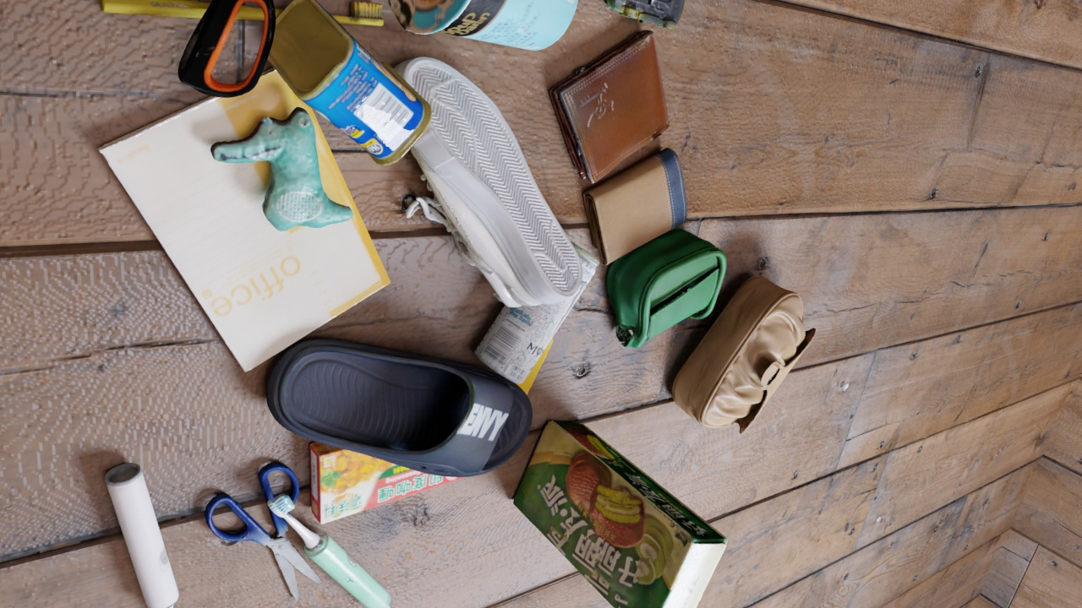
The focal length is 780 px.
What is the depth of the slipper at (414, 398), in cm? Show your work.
Edge pixels: (266, 376), (527, 433)
Real span parallel to the image plane ~ 24.1 cm
Span in pixels = sqrt((527 - 266)**2 + (433 - 376)**2) = 267 px
Distance = focal length * real span / span in pixels = 780 * 24.1 / 267 = 70.4 cm
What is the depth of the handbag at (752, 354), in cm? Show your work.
Edge pixels: (792, 291), (698, 421)
Real span parallel to the image plane ~ 20.8 cm
Span in pixels = sqrt((792 - 698)**2 + (421 - 291)**2) = 160 px
Distance = focal length * real span / span in pixels = 780 * 20.8 / 160 = 101.4 cm
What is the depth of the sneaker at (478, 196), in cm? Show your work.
Edge pixels: (413, 57), (551, 304)
Real span parallel to the image plane ~ 24.4 cm
Span in pixels = sqrt((551 - 413)**2 + (304 - 57)**2) = 283 px
Distance = focal length * real span / span in pixels = 780 * 24.4 / 283 = 67.3 cm
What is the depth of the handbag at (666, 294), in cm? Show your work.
Edge pixels: (611, 307), (726, 256)
Real span parallel to the image plane ~ 14.2 cm
Span in pixels = sqrt((726 - 611)**2 + (307 - 256)**2) = 126 px
Distance = focal length * real span / span in pixels = 780 * 14.2 / 126 = 87.9 cm
